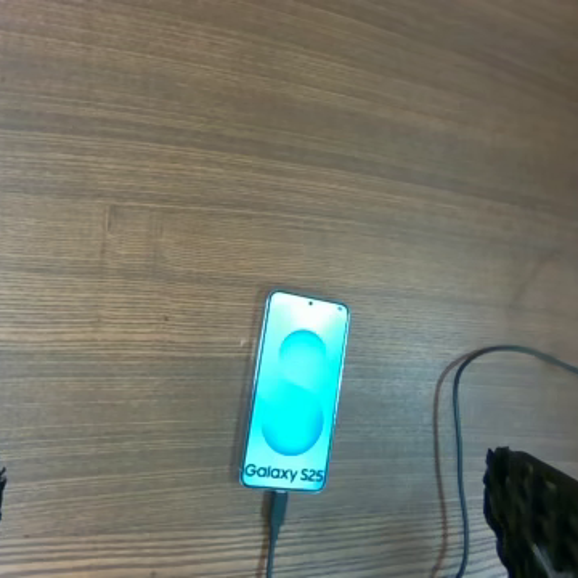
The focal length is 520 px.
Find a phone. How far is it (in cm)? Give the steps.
Position in the image: (293, 415)
Endpoints: (281, 488), (309, 298)
Size in the image = √((309 - 281)² + (488 - 298)²) = 192 px
Actual size ≈ 14.4 cm
Depth = focal length · actual size / size in the image = 520 · 14.4 / 192 = 39.0 cm
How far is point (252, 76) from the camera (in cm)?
40.8
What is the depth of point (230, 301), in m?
0.389
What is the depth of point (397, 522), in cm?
42.8
